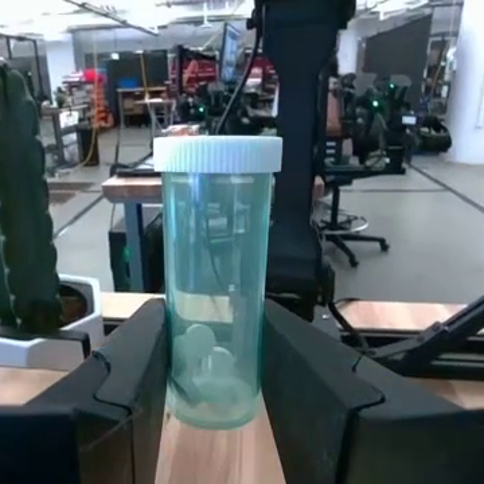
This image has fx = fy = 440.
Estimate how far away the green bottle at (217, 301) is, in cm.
9.3
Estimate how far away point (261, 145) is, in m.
0.085
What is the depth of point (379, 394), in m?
0.063
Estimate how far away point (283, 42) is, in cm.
50.1
